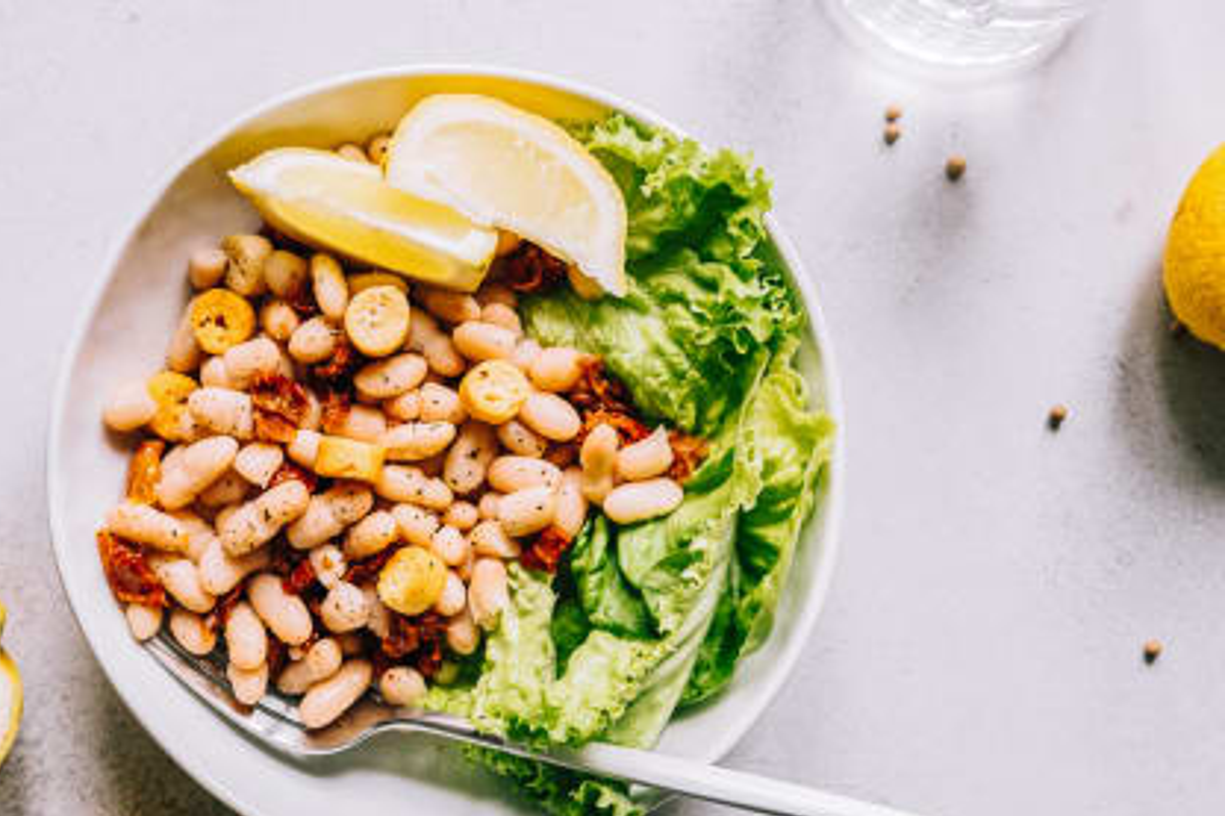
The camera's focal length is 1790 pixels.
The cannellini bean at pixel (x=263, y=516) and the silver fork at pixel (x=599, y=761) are 8.6 cm apart.
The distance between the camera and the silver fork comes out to 36.8 cm.
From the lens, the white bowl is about 39.3 cm away.
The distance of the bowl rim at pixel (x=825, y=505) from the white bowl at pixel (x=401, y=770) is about 10.9 cm.
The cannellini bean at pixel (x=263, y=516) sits 37.5 cm from the camera.
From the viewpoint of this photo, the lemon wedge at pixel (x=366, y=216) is 37.4 cm away.
